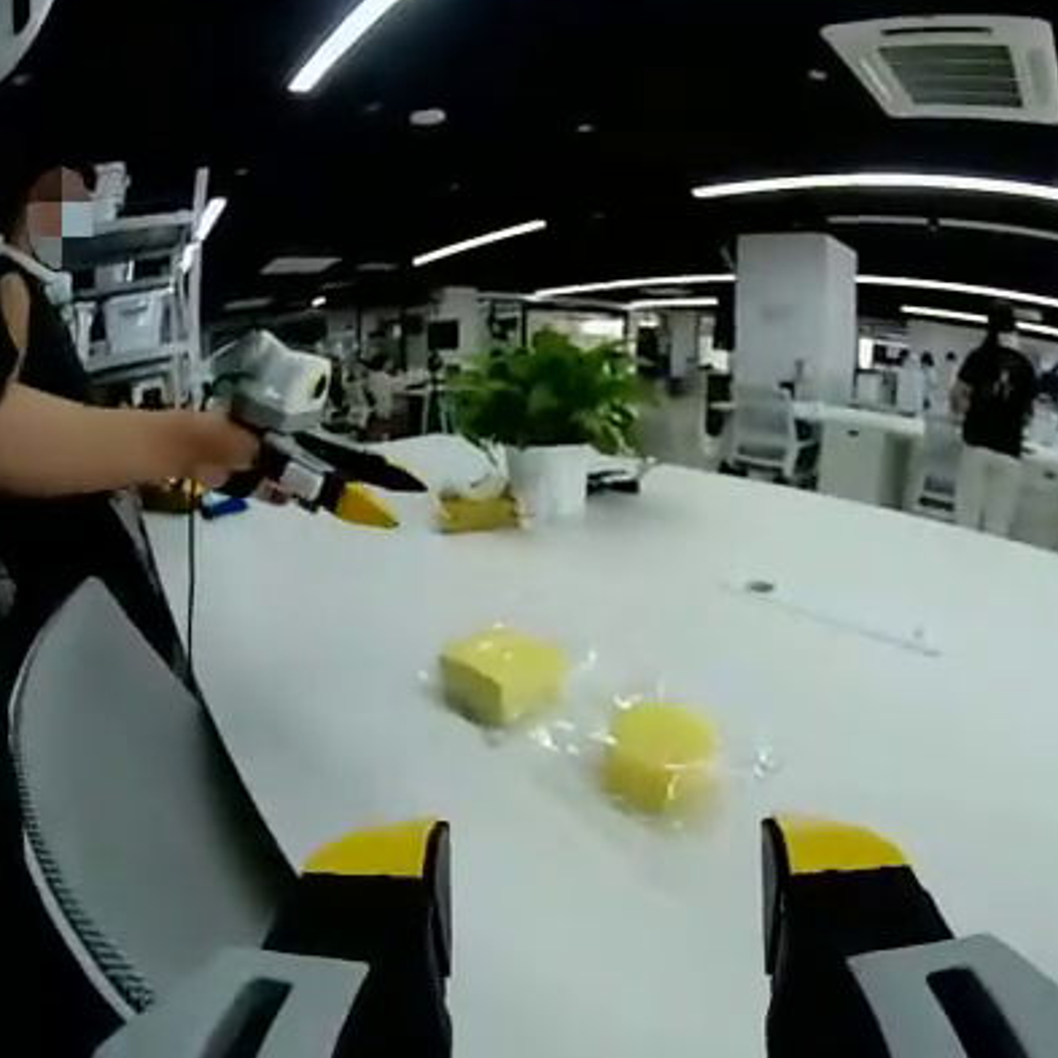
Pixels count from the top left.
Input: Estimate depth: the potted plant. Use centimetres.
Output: about 87.4 cm
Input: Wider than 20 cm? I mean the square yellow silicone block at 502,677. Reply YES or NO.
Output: NO
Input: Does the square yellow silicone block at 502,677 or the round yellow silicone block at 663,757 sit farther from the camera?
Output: the square yellow silicone block
